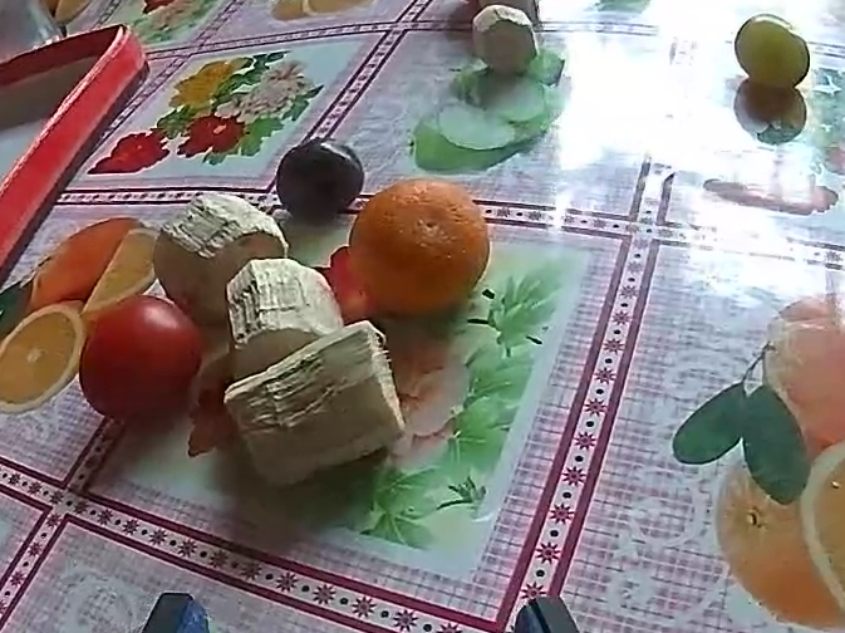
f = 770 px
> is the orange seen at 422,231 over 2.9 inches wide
no
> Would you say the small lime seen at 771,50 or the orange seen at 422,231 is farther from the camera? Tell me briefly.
The small lime is more distant.
